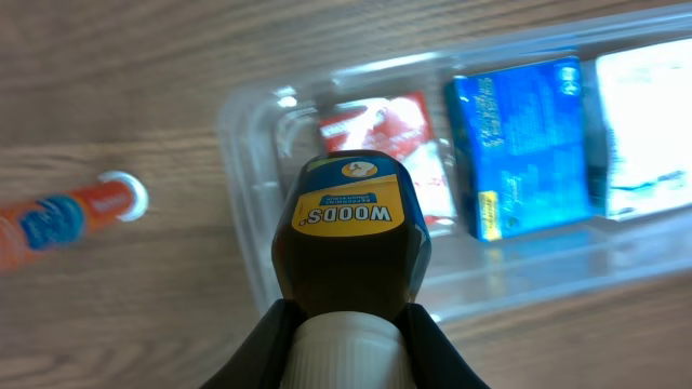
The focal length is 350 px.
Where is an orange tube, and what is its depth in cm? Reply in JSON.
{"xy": [44, 223], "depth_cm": 17.0}
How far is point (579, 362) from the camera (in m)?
0.309
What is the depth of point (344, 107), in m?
0.230
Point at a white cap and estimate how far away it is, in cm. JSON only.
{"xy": [347, 356], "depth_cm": 7.1}
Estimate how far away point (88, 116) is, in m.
0.245
